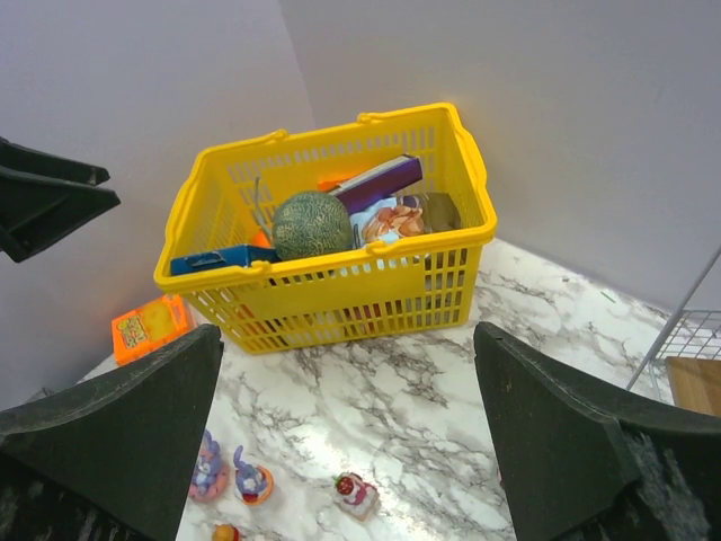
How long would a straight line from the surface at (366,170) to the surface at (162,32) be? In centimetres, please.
39.6cm.
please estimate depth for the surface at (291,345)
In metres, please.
0.740m.
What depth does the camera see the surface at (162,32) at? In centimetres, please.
69.6cm.
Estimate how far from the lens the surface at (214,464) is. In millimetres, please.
605mm.
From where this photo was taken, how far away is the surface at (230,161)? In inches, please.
30.7in.
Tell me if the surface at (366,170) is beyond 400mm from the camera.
Yes.
